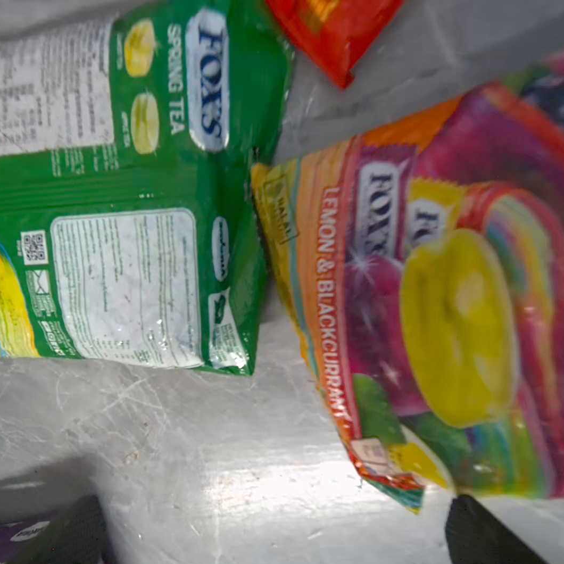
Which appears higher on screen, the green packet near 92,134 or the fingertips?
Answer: The green packet near 92,134
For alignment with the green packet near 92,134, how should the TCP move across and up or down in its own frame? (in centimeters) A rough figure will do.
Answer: Left by 6 cm, up by 8 cm
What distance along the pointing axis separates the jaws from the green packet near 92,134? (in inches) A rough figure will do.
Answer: About 3 in
